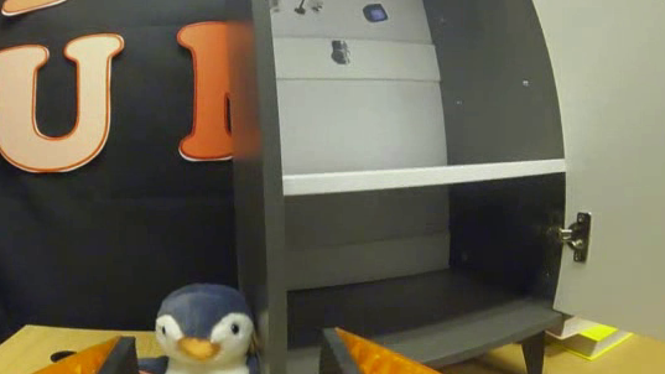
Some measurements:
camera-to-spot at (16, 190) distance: 613 mm
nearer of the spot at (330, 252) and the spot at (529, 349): The spot at (529, 349)
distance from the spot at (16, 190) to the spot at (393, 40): 805 mm
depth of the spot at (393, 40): 645 mm
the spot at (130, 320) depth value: 699 mm
